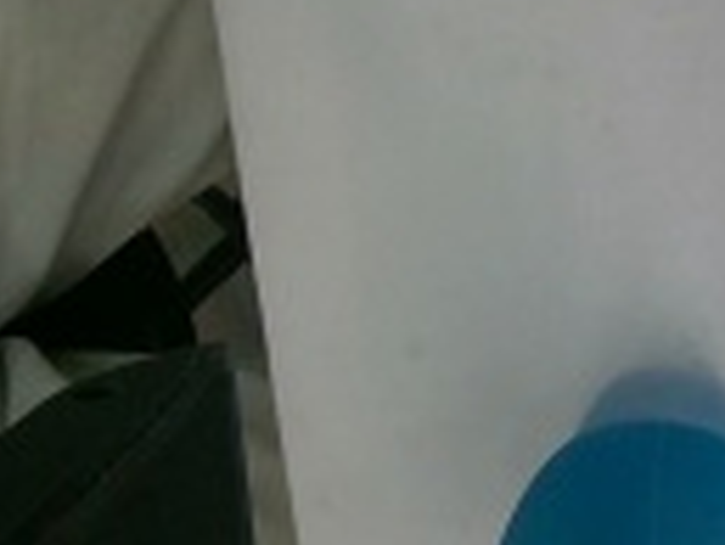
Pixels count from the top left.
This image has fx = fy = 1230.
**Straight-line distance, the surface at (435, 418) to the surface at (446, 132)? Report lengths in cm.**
7.9

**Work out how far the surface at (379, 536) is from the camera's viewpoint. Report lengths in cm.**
34.5

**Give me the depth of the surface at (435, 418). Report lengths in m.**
0.342

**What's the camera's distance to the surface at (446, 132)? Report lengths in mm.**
343

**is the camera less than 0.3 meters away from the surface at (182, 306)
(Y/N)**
N

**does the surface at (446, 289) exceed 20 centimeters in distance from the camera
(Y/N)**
Y

